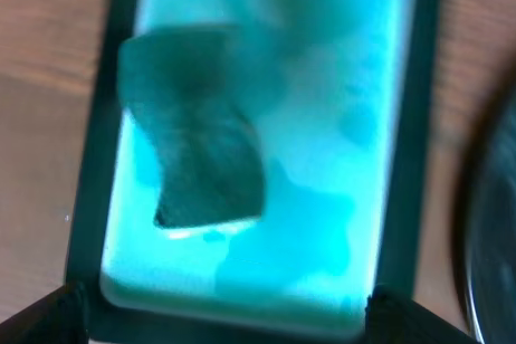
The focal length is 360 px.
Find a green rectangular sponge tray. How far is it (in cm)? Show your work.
Pixel: (249, 292)
Endpoints: (87, 140), (424, 174)
Apparent size = sqrt((424 - 87)^2 + (174 - 140)^2) = 339 px
Physical size ≈ 22.0 cm
Distance from the camera = focal length * physical size / apparent size = 360 * 22.0 / 339 = 23.4 cm
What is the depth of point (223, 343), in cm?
22.9
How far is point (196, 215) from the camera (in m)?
0.20
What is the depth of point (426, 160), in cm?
23.3
